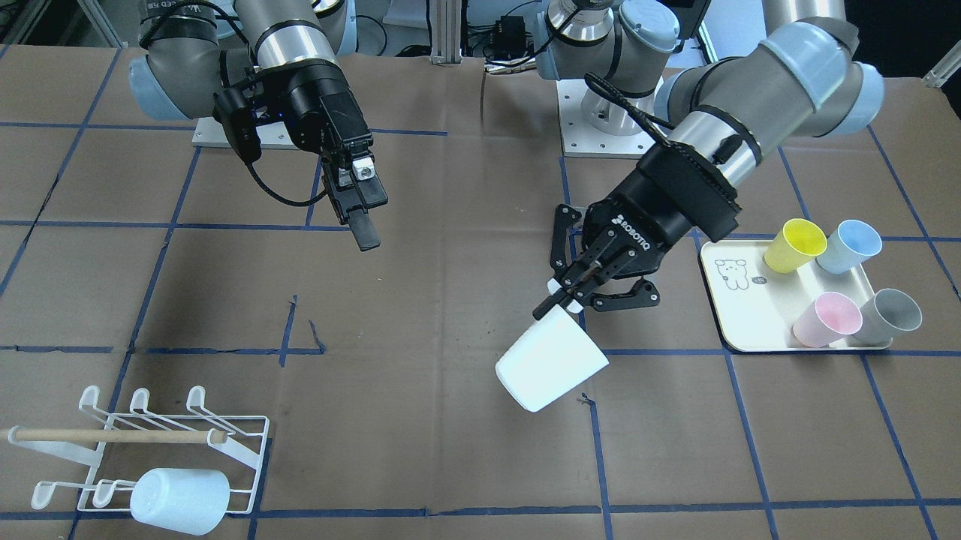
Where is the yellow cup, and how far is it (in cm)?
(798, 242), 93.7 cm
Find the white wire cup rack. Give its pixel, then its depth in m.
(131, 447), 0.752 m
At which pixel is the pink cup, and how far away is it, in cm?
(833, 316), 87.3 cm
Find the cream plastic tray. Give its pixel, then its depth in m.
(757, 307), 0.920 m
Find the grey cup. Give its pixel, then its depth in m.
(889, 313), 0.880 m
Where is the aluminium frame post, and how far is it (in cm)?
(445, 15), 109.0 cm
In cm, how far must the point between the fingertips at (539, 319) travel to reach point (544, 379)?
5.8
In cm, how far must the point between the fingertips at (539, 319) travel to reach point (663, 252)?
12.5
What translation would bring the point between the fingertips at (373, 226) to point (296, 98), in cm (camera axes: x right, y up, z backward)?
-7.2, 12.1, 0.4
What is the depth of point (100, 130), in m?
1.053
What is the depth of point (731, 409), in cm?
82.9
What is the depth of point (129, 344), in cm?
83.2
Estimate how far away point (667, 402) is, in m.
0.831
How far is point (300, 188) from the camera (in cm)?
100.7
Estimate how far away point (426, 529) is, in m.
0.720
